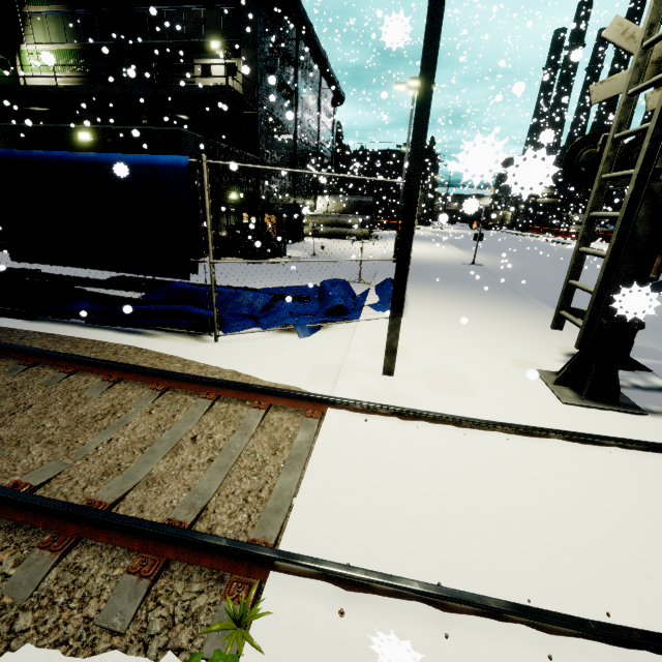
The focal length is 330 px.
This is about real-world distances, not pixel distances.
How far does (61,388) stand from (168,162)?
12.1 feet

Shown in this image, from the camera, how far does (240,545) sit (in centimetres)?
234

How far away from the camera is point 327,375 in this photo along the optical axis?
5.38m

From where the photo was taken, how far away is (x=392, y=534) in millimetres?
2643

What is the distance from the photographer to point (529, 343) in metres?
6.86

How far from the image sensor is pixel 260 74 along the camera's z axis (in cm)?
1909

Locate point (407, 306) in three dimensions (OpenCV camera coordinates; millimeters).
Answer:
(2067, -661, 9000)

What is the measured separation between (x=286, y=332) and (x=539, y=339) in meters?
5.46

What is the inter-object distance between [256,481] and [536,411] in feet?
12.2

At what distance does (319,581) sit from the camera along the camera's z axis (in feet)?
7.43

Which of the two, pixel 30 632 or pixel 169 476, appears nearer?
pixel 30 632

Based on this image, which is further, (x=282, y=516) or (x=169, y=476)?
(x=169, y=476)

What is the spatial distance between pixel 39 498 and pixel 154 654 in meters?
1.50

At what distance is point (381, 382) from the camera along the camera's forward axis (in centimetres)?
496

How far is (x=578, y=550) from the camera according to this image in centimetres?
262

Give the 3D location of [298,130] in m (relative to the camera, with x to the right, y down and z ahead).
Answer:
(-2.66, -16.33, 27.00)

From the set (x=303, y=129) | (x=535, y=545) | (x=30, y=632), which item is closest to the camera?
(x=30, y=632)

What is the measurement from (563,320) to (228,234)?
530 inches

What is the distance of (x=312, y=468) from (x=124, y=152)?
636 inches

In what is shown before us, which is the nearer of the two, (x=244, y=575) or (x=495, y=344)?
(x=244, y=575)

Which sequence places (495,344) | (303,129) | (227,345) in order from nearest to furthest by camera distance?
1. (227,345)
2. (495,344)
3. (303,129)

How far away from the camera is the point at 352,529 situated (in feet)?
8.75

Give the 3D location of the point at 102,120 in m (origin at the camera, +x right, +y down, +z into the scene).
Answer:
(-13.06, -12.05, 18.95)
